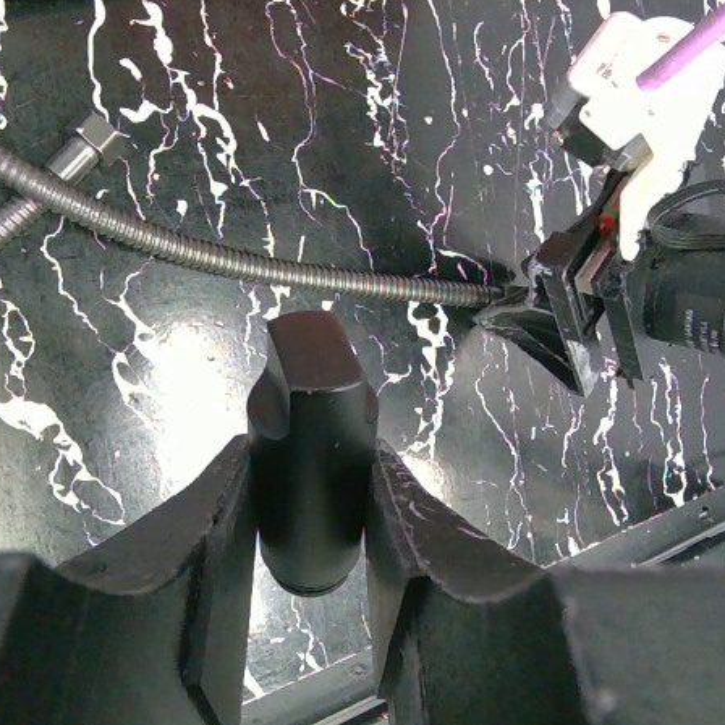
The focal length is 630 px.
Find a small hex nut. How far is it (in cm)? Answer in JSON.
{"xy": [94, 130], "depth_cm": 27.9}
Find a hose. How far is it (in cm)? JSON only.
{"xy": [220, 259], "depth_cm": 31.4}
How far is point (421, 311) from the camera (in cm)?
36.5
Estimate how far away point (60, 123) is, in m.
0.285
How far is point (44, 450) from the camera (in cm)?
28.7
